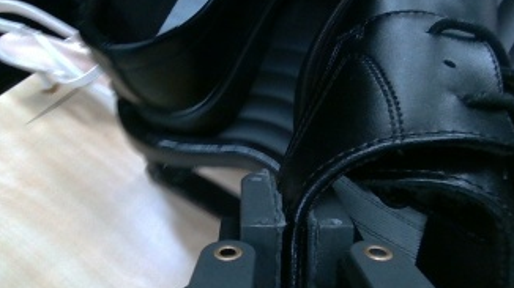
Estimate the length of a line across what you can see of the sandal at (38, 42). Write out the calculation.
Actual size ≈ 6.5 cm
Edge pixels: (22, 69), (54, 18)
Apparent size = sqrt((54 - 22)^2 + (69 - 18)^2) = 60 px
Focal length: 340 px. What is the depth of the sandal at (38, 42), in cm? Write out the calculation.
Distance = focal length * actual size / apparent size = 340 * 6.5 / 60 = 36.8 cm
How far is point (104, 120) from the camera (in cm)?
39.8
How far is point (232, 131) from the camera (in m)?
0.24
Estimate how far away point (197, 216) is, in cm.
32.7
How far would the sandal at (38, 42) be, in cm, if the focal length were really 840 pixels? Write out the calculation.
Distance = focal length * actual size / apparent size = 840 * 6.5 / 60 = 91.0 cm
